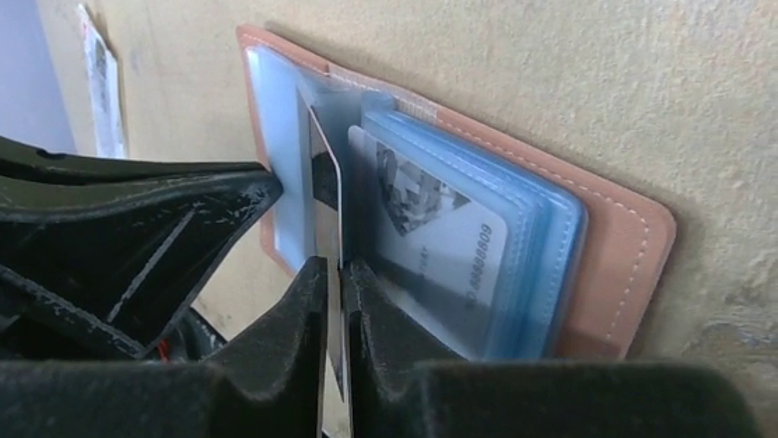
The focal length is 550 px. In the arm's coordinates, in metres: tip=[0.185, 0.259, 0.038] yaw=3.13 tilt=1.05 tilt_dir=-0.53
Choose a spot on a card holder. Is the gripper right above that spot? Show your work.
Card holder: pixel (630, 230)
Going straight down, the gripper lands at: (379, 251)
Gap right in the image ≈ 0.061 m
Gap up in the image ≈ 0.029 m
Image right, in the arm's axes = (cos(yaw), sin(yaw)) = (cos(3.13), sin(3.13)) = (-1.000, 0.012)
Image up, in the arm's axes = (-sin(yaw), cos(yaw)) = (-0.012, -1.000)
Move = gap right × image right + gap up × image up = 0.061 × (-1.000, 0.012) + 0.029 × (-0.012, -1.000) = (-0.061, -0.028) m
New position = tip + move = (0.185, 0.259) + (-0.061, -0.028) = (0.124, 0.231) m
Length of the move = √((-0.061)² + (-0.028)²) = 0.067 m
Lined up (within 0.02 m)? 0.067 ≥ 0.02, so no
